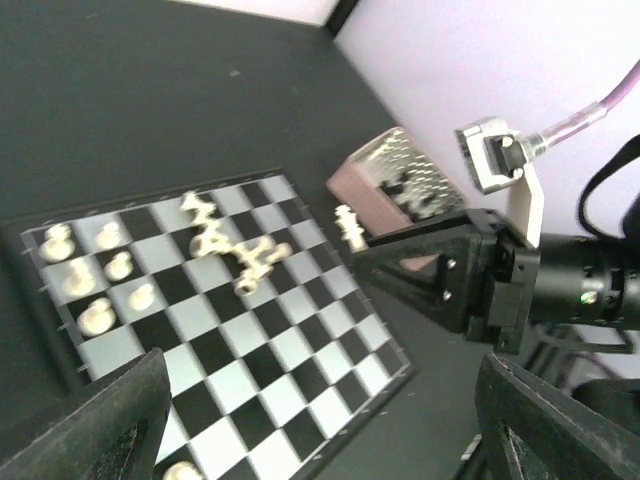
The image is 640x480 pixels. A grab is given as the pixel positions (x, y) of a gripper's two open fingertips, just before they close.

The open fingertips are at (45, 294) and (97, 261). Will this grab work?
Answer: Yes

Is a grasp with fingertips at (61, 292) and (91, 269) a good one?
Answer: Yes

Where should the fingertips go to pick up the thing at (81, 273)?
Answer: [[58, 294], [97, 270]]

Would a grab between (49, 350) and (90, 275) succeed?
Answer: No

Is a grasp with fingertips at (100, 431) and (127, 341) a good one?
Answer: No

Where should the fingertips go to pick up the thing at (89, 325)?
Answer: [[65, 314], [123, 324]]

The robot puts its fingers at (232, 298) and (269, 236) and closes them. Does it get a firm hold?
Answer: Yes

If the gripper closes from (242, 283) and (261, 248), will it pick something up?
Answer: No

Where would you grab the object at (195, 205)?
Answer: [[181, 228], [266, 280]]

